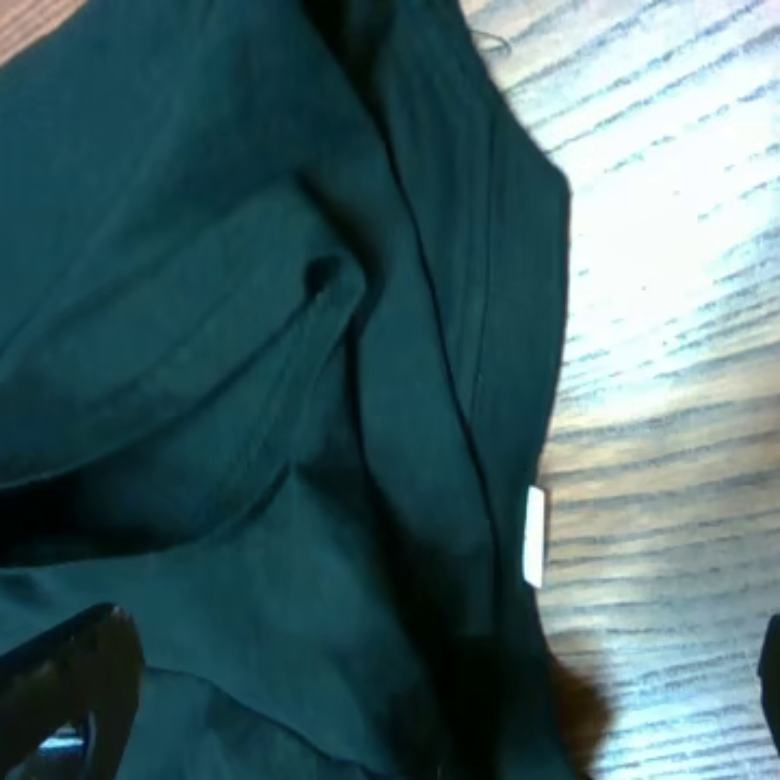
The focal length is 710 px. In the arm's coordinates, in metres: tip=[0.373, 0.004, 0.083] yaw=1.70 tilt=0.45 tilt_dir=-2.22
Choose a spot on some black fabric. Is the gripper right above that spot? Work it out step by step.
Black fabric: at (163, 306)
Where the gripper would land: (566, 483)
Offset right in the image ≈ -0.118 m
Offset up in the image ≈ 0.044 m
Image right, in the arm's axes = (cos(yaw), sin(yaw)) = (cos(1.70), sin(1.70)) = (-0.129, 0.992)
Image up, in the arm's axes = (-sin(yaw), cos(yaw)) = (-0.992, -0.129)
Move = offset right · image right + offset up · image up = -0.118 · (-0.129, 0.992) + 0.044 · (-0.992, -0.129) = (-0.028, -0.123) m
Target = tip + move = (0.373, 0.004) + (-0.028, -0.123) = (0.345, -0.119) m
Length of the move = √((-0.028)² + (-0.123)²) = 0.126 m
Lined up (within 0.02 m)? 0.126 ≥ 0.02, so no
